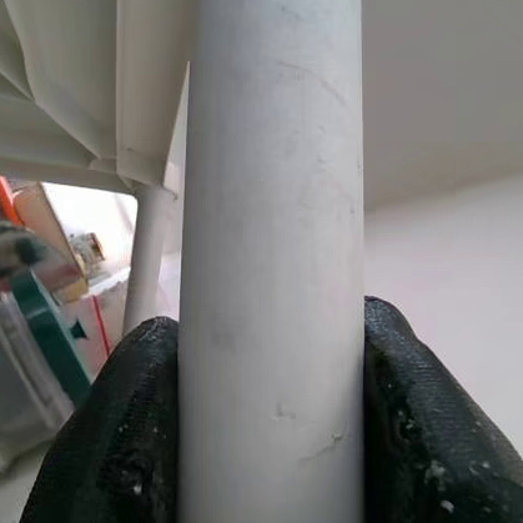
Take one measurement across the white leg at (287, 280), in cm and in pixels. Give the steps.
Physical size ~ 2.7 cm
Opposite edges: (182, 280), (362, 280)
Apparent size = 362 - 182 = 180 px
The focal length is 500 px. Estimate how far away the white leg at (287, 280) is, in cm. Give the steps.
Depth = focal length * physical size / apparent size = 500 * 2.7 / 180 = 7.5 cm
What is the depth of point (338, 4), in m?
0.074
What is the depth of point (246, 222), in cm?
7.2
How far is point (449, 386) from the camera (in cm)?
6.6
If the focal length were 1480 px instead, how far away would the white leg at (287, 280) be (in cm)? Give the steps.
Depth = focal length * physical size / apparent size = 1480 * 2.7 / 180 = 22.2 cm
